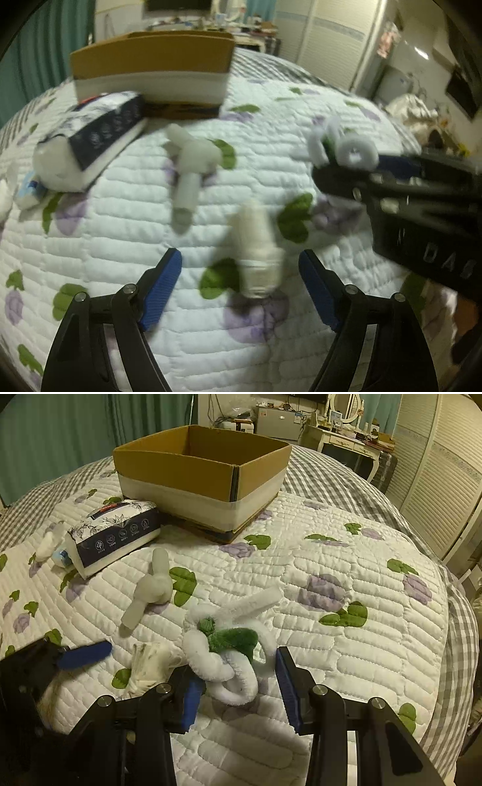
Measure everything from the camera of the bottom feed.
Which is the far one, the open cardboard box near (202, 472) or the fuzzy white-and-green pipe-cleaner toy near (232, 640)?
My answer is the open cardboard box.
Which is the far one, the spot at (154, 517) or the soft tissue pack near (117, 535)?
My answer is the spot at (154, 517).
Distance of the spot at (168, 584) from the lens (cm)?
Somewhere near 17.3 cm.
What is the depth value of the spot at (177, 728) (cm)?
Approximately 5.8 cm.
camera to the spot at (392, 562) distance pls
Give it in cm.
Around 18.2 cm.
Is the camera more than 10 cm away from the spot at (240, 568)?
yes
